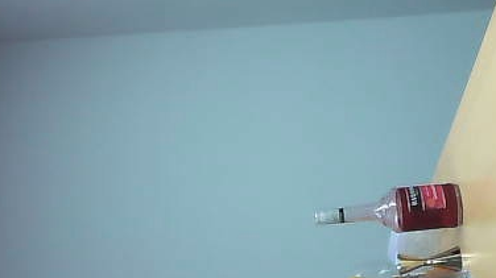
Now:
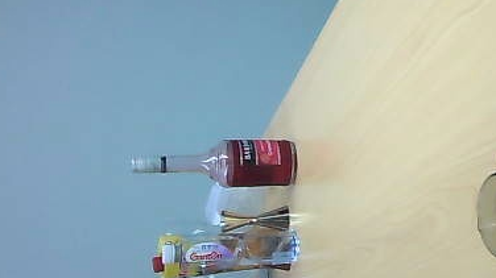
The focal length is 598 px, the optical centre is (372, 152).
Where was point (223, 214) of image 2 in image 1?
[399, 257]
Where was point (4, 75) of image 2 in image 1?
[220, 142]
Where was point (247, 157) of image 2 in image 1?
[414, 203]
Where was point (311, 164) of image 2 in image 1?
[475, 205]
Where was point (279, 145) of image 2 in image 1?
[443, 189]
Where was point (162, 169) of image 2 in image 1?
[341, 220]
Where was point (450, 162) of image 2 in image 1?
out of view
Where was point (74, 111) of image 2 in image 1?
[276, 166]
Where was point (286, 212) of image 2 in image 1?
[458, 253]
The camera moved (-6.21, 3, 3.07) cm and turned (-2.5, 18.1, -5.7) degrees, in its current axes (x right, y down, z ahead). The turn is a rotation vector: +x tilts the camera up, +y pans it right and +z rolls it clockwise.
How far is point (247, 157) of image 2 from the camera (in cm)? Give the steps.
In image 1: (414, 203)
Lens distortion: small
With the camera's turn undone = (414, 203) rotated by (2.5, -18.1, 5.7) degrees = (218, 172)
Disparity in x = 218 − 247 = -29 px
Pixels from centre = 218 − 372 = -154 px
Depth = (focal length × move right − pixels from centre × move ahead) / disparity = (598 × (-6.21) − (-154) × 3.07) / (-29) = (-3713.58 − (-472.78)) / (-29) = -3240.8 / (-29) = 111.8 cm
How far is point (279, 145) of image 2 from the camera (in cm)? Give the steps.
In image 1: (443, 189)
Lens distortion: small
With the camera's turn undone = (443, 189) rotated by (2.5, -18.1, 5.7) degrees = (250, 160)
Disparity in x = 250 − 279 = -29 px
Pixels from centre = 250 − 372 = -122 px
Depth = (focal length × move right − pixels from centre × move ahead) / disparity = (598 × (-6.21) − (-122) × 3.07) / (-29) = (-3713.58 − (-374.54)) / (-29) = -3339.04 / (-29) = 115.1 cm
